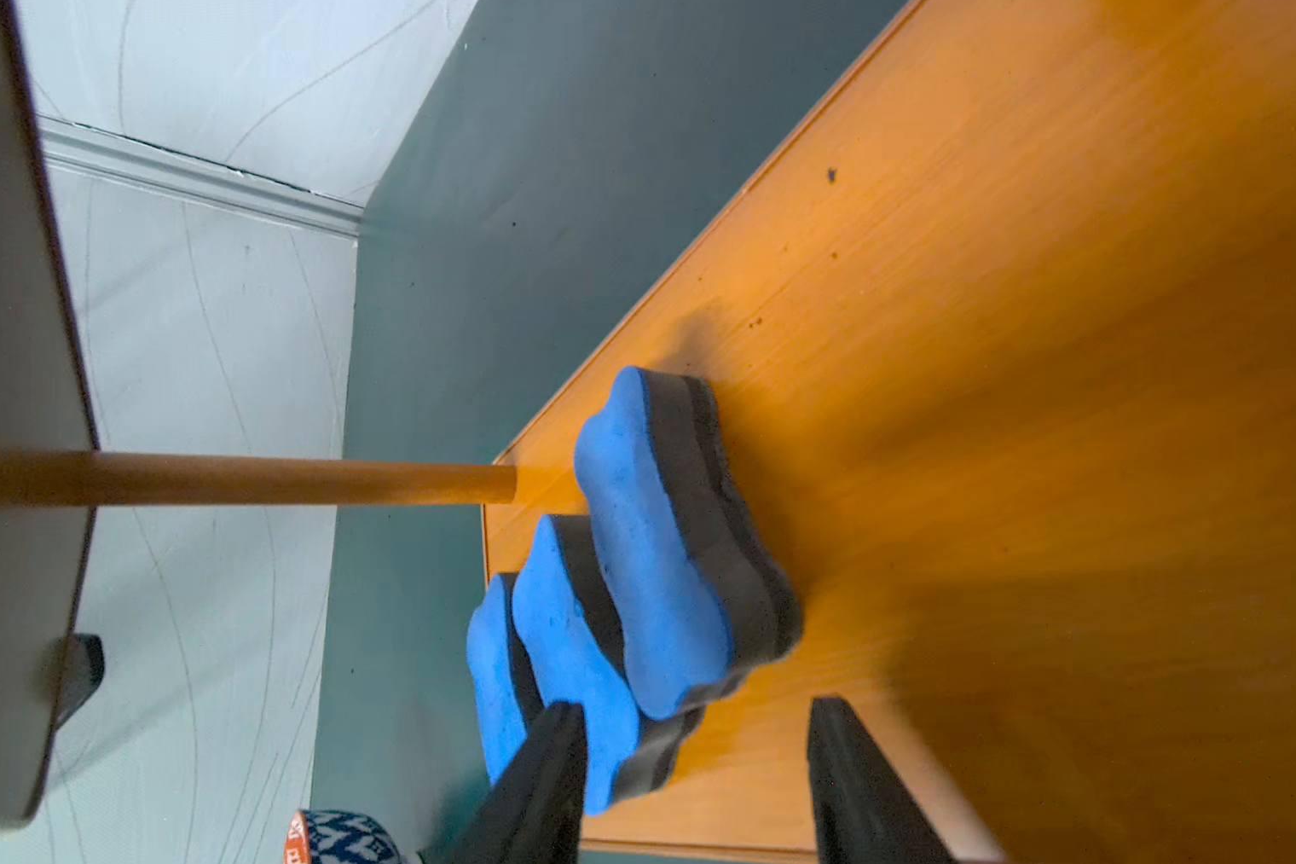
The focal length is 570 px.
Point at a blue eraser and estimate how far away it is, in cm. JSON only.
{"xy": [705, 601], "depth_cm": 11.5}
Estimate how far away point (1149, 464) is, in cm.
8.3
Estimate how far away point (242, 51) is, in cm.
46.0
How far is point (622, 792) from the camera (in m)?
0.134
